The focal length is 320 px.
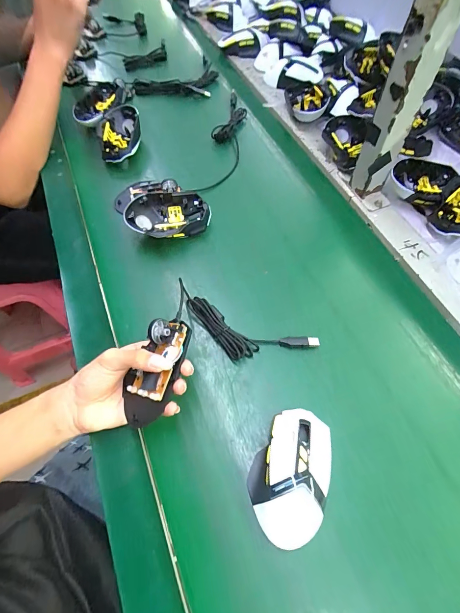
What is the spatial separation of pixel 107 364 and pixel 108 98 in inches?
21.16

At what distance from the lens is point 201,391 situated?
371 mm

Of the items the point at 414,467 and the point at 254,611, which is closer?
the point at 254,611

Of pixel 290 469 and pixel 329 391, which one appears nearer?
pixel 290 469

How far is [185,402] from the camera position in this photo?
364 millimetres

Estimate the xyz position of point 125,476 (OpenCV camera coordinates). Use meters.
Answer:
(-0.107, 0.175, 0.328)

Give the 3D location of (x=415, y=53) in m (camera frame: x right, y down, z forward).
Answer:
(0.196, -0.268, 0.338)

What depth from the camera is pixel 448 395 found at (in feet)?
1.186

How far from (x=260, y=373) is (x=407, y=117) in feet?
1.191

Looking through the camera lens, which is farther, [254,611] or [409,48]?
[409,48]

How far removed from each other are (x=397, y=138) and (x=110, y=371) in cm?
45.3

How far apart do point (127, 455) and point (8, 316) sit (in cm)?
111.9

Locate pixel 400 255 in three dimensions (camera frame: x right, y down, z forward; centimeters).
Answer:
(24.4, -7.3, 45.7)

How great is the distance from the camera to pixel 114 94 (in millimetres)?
590

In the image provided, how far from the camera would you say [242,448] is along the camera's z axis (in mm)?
345

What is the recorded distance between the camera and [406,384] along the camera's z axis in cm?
37.1

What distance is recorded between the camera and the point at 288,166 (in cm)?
54.5

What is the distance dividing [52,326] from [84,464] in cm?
100.1

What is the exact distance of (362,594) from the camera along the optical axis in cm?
28.5

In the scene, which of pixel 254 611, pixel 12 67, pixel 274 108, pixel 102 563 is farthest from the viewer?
pixel 12 67

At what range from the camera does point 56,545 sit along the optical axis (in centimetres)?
33.1

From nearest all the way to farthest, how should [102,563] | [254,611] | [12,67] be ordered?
[254,611]
[102,563]
[12,67]

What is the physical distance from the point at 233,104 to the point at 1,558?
2.502 ft
